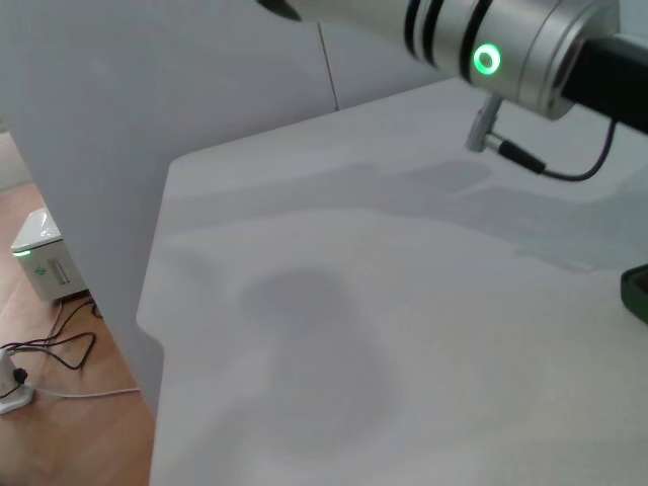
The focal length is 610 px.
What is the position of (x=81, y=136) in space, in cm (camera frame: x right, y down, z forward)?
(-28.2, -12.5, 69.9)

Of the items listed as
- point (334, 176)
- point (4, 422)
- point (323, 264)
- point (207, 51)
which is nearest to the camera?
point (323, 264)

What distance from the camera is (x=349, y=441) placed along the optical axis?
284 mm

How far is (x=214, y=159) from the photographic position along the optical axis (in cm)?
67.8

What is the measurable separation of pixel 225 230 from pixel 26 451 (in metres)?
1.033

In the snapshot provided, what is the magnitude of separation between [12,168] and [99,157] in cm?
273.2

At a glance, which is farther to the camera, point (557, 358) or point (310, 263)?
point (310, 263)

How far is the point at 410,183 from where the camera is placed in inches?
20.70

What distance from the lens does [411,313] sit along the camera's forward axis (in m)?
0.361

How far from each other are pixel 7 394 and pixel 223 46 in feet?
3.597

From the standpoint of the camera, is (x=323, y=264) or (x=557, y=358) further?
(x=323, y=264)

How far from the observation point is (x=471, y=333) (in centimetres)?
33.5

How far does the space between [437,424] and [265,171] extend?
0.388 meters

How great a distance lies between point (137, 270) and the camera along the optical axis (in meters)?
0.779

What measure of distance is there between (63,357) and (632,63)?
1.542 metres

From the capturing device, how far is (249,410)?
1.031ft

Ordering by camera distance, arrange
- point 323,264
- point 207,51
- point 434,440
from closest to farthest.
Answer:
point 434,440 < point 323,264 < point 207,51

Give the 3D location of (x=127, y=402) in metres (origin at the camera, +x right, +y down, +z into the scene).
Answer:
(-0.441, 0.339, 1.340)

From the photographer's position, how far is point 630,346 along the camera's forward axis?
11.94 inches

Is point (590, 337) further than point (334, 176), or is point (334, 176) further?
point (334, 176)

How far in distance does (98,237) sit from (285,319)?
1.487ft

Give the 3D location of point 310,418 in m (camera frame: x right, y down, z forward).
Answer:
(-0.010, 0.084, 0.301)

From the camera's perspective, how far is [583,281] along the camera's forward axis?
35.7cm
